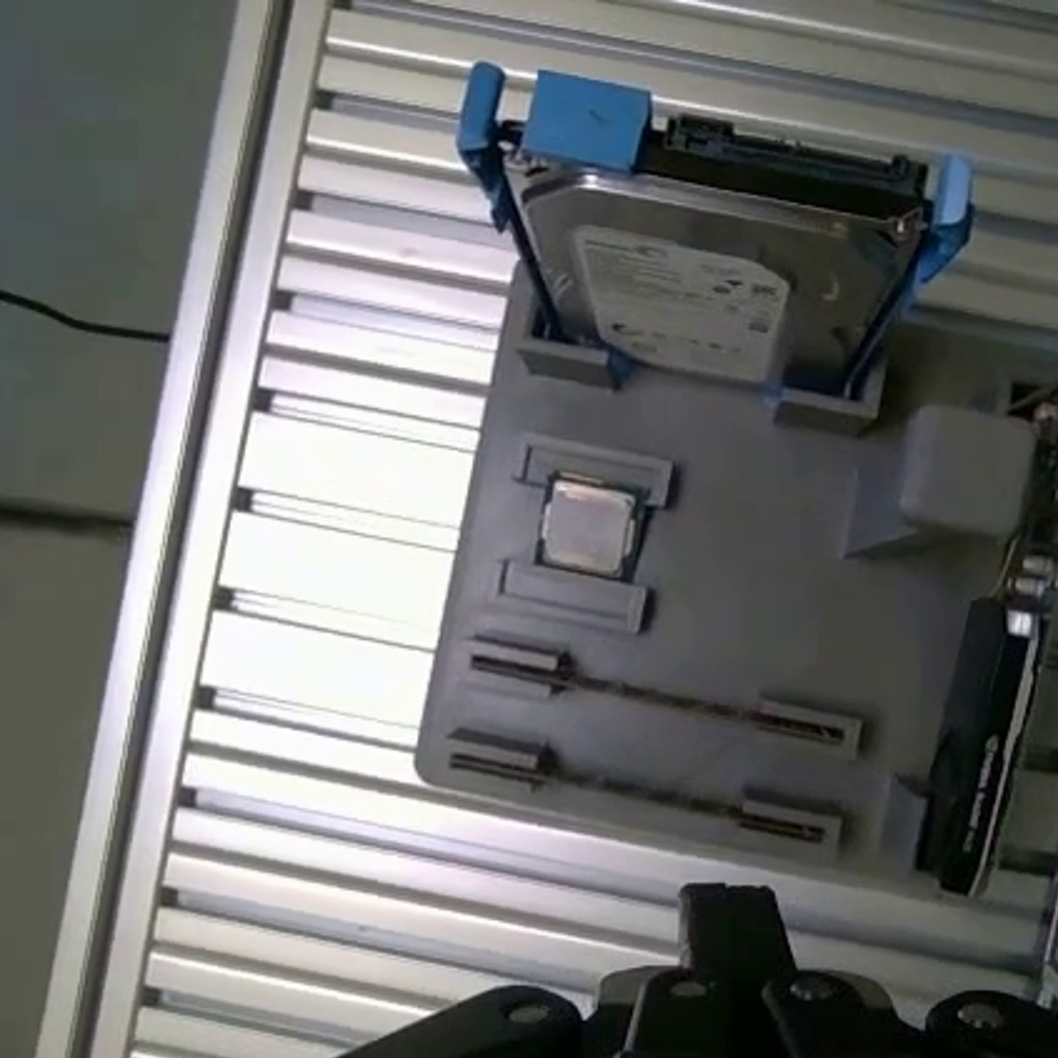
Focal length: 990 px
Input: teleop here, will the small chip @ (589, 518) fit between the pads at 7 cm open?
Output: Yes.
Input: Which object, the hard drive @ (694, 248) or the small chip @ (589, 518), has more distance to the camera? Reply in plain English.
Output: It's the small chip.
Input: Please estimate how far the hard drive @ (694, 248) lies from the small chip @ (589, 518). Reply in plain English.
Output: Looks like 13.0 cm.
